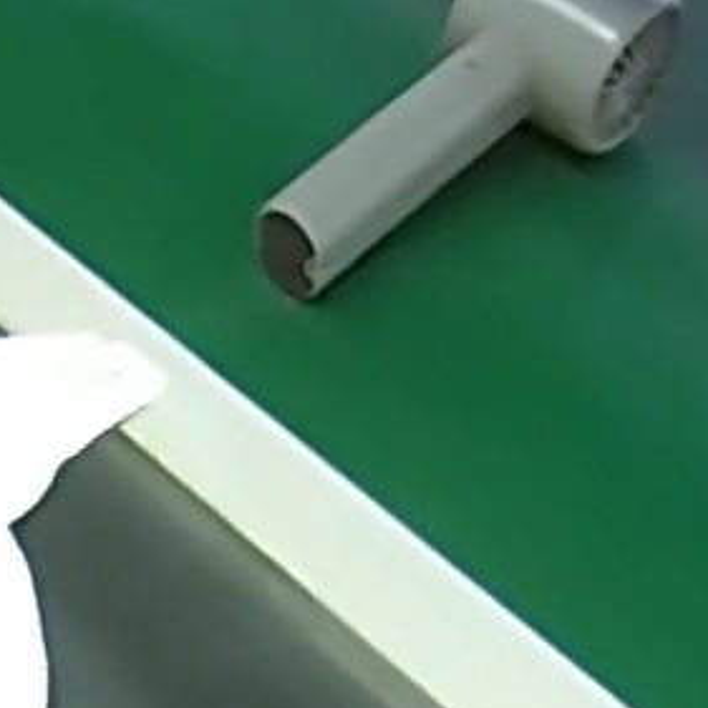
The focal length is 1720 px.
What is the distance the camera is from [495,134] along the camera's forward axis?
0.537m

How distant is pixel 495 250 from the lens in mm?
550

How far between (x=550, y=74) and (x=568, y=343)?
0.083 metres

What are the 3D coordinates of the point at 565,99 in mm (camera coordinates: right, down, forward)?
(65, -78, 541)

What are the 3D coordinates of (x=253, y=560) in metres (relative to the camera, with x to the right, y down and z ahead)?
(-0.026, 0.053, 0.437)

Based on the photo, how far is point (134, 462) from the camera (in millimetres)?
456

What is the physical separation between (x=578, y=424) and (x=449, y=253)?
0.221 feet

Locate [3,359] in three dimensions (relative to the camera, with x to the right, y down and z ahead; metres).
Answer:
(-0.095, 0.001, 0.463)

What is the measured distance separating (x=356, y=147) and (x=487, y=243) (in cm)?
6.5

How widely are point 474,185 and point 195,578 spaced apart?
0.611ft

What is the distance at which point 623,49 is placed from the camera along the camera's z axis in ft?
1.759

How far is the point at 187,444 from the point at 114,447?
20 mm

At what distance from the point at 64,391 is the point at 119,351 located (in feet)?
0.068

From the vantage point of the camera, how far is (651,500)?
53.6 centimetres

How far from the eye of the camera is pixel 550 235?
55.6 cm

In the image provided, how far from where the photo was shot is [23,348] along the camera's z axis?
0.467 metres

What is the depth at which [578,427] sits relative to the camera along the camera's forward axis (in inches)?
21.25

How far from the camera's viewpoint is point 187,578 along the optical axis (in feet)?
1.406
